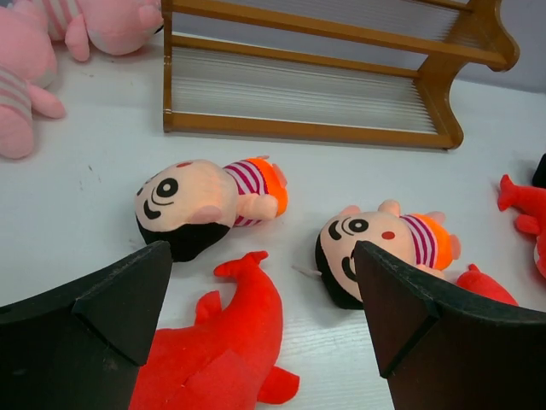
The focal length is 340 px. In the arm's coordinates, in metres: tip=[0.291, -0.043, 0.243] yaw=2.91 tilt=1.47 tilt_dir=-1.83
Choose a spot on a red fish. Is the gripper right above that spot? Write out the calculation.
Red fish: pixel (213, 365)
Spot straight below the gripper: (221, 332)
Offset right in the image ≈ -0.006 m
Offset up in the image ≈ -0.028 m
Image right, in the arm's axes = (cos(yaw), sin(yaw)) = (cos(2.91), sin(2.91)) = (-0.973, 0.230)
Image up, in the arm's axes = (-sin(yaw), cos(yaw)) = (-0.230, -0.973)
Move = offset right × image right + offset up × image up = -0.006 × (-0.973, 0.230) + (-0.028) × (-0.230, -0.973) = (0.012, 0.026) m
New position = tip + move = (0.291, -0.043) + (0.012, 0.026) = (0.303, -0.017) m
Distance to move = √(0.012² + 0.026²) = 0.029 m
Lined up (within 0.02 m)? 0.029 ≥ 0.02, so no
